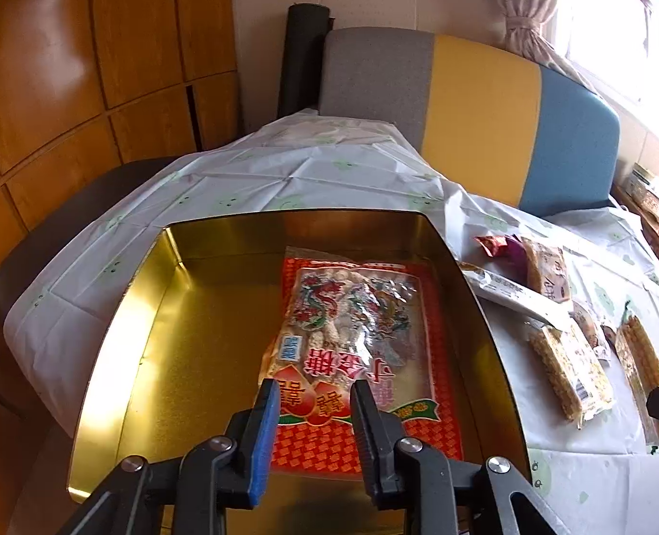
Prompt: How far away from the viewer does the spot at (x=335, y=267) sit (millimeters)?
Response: About 271mm from the camera.

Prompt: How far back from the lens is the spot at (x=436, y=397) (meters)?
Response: The camera is 0.181m from the spot at (x=436, y=397).

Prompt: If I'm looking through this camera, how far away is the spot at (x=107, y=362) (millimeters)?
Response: I'd say 167mm.

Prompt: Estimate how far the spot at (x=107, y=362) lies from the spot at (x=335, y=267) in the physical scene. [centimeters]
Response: Roughly 21.0cm in a straight line.

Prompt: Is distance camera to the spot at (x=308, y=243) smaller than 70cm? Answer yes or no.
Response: Yes

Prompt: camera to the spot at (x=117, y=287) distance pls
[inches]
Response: 11.2in or so.

